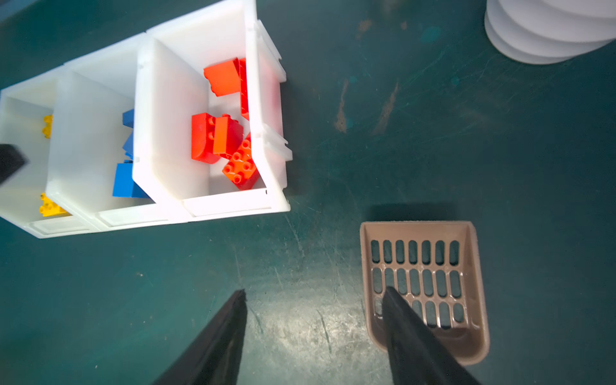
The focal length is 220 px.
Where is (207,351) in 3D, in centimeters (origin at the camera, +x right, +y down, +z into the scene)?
(-3.0, 4.7, 6.3)

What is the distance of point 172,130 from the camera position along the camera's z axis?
0.224 meters

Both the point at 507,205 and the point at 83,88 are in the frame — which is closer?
the point at 507,205

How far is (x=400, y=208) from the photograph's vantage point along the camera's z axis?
20.9 centimetres

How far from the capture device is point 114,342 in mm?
273

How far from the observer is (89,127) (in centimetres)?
26.0

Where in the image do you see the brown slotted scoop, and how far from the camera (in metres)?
(423, 267), 0.194 metres

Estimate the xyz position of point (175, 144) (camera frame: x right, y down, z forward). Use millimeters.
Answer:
(-138, -33, 225)

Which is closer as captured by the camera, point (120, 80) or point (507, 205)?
point (507, 205)

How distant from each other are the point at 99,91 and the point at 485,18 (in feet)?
1.430

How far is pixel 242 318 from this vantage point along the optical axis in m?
0.092

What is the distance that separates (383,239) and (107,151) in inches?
13.39

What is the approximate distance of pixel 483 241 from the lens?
0.188m

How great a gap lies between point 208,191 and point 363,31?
249 mm

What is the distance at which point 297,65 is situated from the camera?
260mm

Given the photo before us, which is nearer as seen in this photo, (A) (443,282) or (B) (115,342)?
(A) (443,282)

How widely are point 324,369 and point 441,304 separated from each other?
12.3cm

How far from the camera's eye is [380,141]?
223 millimetres
